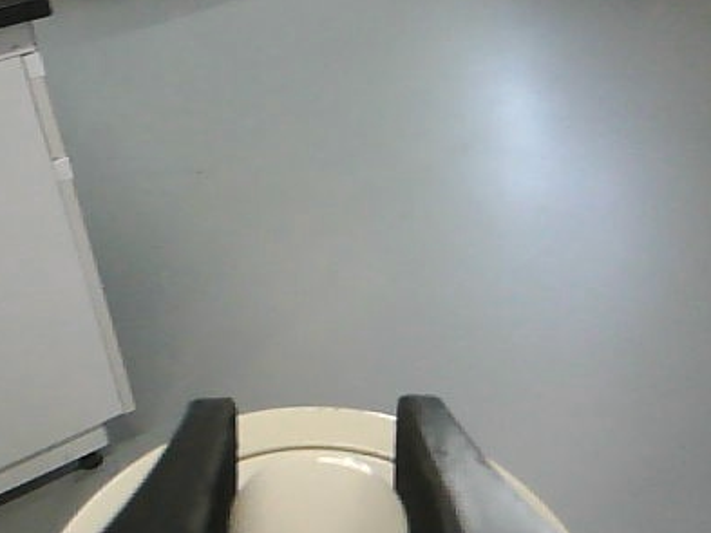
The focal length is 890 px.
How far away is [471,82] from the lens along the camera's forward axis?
8.574ft

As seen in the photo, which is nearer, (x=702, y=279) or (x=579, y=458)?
(x=579, y=458)

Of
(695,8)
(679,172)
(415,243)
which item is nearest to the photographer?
(415,243)

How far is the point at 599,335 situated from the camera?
1.647m

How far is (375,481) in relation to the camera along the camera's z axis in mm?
112

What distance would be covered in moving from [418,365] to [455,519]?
1539mm

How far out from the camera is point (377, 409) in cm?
153.0

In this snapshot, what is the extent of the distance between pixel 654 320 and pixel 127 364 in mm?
977

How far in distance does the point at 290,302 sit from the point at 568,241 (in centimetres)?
59.9

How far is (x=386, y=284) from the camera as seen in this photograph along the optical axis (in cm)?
182.7

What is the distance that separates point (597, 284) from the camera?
1.772 meters

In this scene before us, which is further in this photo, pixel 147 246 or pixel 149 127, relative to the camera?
pixel 149 127

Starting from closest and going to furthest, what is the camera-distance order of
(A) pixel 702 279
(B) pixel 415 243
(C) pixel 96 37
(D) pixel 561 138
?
(A) pixel 702 279 < (B) pixel 415 243 < (D) pixel 561 138 < (C) pixel 96 37

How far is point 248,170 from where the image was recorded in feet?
7.459

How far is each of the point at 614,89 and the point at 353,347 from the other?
1.259m

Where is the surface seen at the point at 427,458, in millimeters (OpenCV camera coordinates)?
(8, 21, 101)

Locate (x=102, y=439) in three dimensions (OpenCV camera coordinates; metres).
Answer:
(-0.419, 0.288, 1.472)

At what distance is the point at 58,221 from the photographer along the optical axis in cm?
123.5

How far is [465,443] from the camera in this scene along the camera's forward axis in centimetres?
10.5

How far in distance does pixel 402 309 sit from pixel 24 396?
0.730 m

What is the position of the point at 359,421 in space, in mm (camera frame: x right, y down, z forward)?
(1, 26, 150)

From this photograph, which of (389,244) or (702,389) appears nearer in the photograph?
(702,389)

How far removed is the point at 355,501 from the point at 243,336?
64.18 inches
